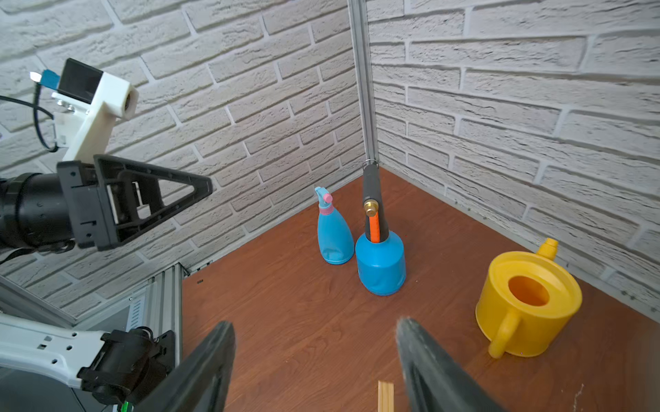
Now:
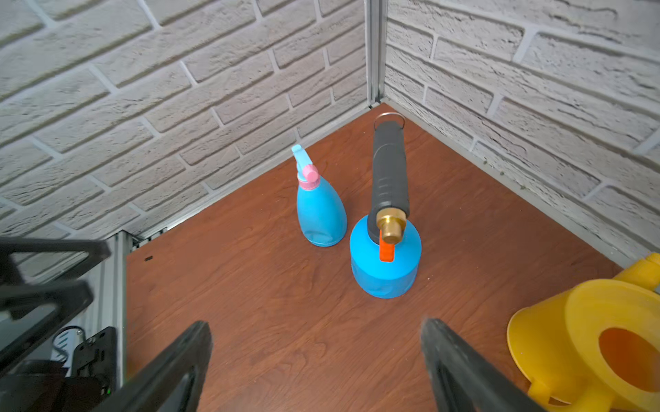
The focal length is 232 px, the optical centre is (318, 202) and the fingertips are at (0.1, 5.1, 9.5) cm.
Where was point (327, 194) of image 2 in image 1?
[339, 220]
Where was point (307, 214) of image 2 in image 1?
[324, 234]
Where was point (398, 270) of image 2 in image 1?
[388, 261]
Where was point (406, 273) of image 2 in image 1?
[394, 262]
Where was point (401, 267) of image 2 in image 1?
[390, 258]
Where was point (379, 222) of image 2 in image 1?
[366, 207]
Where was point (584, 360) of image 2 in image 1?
[500, 296]
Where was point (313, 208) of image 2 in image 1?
[329, 229]
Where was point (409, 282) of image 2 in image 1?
[399, 277]
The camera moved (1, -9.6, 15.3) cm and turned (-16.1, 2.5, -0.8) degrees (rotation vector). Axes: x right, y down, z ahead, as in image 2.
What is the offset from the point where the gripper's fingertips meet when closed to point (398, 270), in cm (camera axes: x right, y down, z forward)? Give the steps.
In image 1: (388, 261)
Lens distortion: small
Corrected for the turn = (388, 261) rotated by (16.1, -2.5, 0.8) degrees = (375, 195)
Shift in y = 195 - 270 = -75 px
Pixels from centre = 195 - 202 = -7 px
Depth = (focal length × move down - pixels from centre × move ahead) / shift = (232 × (-9.6) - (-7) × 15.3) / (-75) = (-2227.2 - (-107.1)) / (-75) = -2120.1 / (-75) = 28.3 cm
Right of the camera ≈ 9.8 cm
Down from the camera ≈ 7.8 cm
From the fingertips = (right, down, depth) - fingertips = (9.8, 7.8, 28.3) - (0.1, 5.1, 9.5) = (9.7, 2.7, 18.8) cm
Is that point where the fingertips would close? no
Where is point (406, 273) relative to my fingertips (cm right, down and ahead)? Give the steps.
In image 1: (394, 262)
Lens distortion: small
Corrected for the turn = (394, 262) rotated by (16.1, -2.5, 0.8) degrees = (380, 196)
Shift in y = 196 - 273 = -77 px
Pixels from centre = 196 - 202 = -6 px
Depth = (focal length × move down - pixels from centre × move ahead) / shift = (232 × (-9.6) - (-6) × 15.3) / (-77) = (-2227.2 - (-91.8)) / (-77) = -2135.4 / (-77) = 27.7 cm
Right of the camera ≈ 10.5 cm
Down from the camera ≈ 7.9 cm
From the fingertips = (right, down, depth) - fingertips = (10.5, 7.9, 27.7) - (0.1, 5.1, 9.5) = (10.4, 2.8, 18.2) cm
Is that point where the fingertips would close? no
